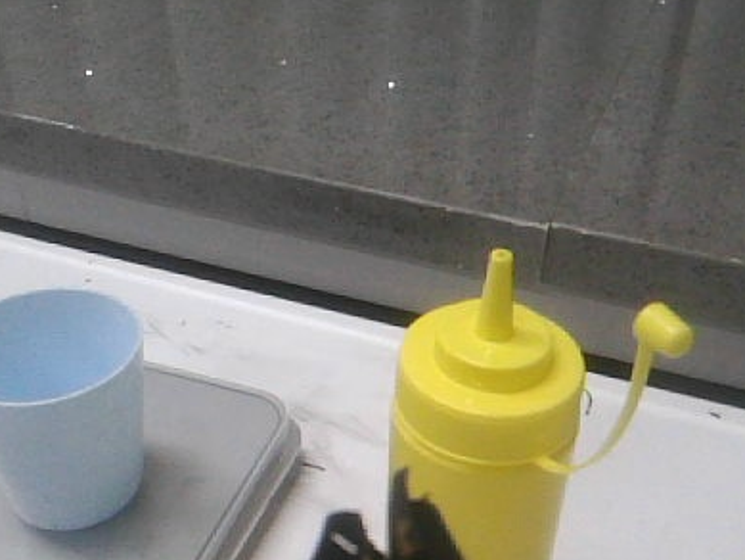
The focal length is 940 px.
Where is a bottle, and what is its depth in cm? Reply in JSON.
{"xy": [491, 382], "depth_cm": 29.2}
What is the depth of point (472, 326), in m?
0.307
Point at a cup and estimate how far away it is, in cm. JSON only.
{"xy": [43, 369], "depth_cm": 40.0}
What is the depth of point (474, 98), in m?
0.654
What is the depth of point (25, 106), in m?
0.619
